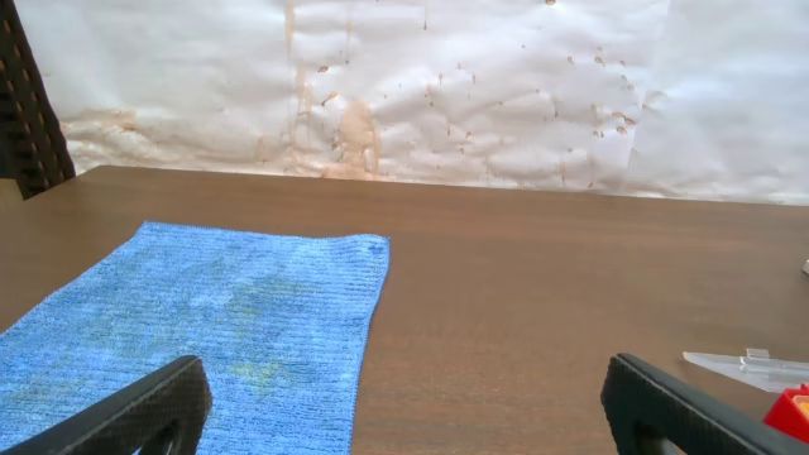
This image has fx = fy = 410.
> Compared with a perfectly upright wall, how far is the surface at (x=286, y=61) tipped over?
2°
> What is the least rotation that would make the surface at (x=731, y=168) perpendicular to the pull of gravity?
87°
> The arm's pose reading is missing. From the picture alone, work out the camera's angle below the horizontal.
30°
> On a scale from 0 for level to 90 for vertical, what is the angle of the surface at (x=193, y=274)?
1°
